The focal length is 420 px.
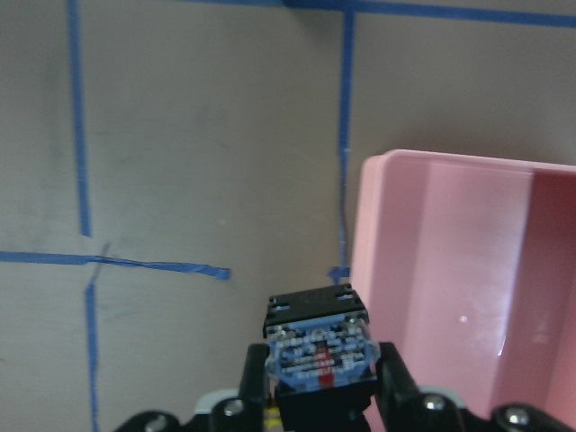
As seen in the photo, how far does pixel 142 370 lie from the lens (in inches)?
16.52

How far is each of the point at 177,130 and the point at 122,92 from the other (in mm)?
57

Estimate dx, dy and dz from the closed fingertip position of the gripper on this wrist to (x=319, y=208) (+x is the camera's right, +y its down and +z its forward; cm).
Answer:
(1.7, -6.6, 23.0)

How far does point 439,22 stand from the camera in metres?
0.360

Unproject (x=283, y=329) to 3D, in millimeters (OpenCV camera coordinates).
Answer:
(-2, 36, 134)

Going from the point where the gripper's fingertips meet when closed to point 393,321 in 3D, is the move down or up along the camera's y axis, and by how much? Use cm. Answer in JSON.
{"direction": "down", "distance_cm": 4.5}

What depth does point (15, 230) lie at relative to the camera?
0.390 meters

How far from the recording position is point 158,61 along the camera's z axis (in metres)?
0.363

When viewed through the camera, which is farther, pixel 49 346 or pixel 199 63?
pixel 49 346

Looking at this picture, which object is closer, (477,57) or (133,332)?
(477,57)

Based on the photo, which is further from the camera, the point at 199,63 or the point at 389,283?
the point at 389,283

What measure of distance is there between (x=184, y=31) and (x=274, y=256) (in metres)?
0.215

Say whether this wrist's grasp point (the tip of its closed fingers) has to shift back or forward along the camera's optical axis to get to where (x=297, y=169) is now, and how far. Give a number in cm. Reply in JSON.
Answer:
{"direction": "forward", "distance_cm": 22.3}

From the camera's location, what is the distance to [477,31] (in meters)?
0.363

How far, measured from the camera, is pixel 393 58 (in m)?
0.366

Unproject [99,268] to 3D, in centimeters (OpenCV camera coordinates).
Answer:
(-18.1, 4.9, 39.8)

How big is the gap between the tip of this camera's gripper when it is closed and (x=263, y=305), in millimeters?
253

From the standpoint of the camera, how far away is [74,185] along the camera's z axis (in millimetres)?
383

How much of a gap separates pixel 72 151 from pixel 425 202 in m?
0.326

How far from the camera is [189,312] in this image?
1.340 feet

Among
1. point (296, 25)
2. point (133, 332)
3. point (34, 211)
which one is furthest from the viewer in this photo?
point (133, 332)

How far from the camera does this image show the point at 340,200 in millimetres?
389

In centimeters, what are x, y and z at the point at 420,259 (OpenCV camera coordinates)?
(12.6, 4.0, 39.9)

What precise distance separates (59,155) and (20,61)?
8.5 centimetres

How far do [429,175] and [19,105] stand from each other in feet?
1.225

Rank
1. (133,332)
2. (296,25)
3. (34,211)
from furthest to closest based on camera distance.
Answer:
1. (133,332)
2. (34,211)
3. (296,25)

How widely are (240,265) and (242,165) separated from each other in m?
0.095
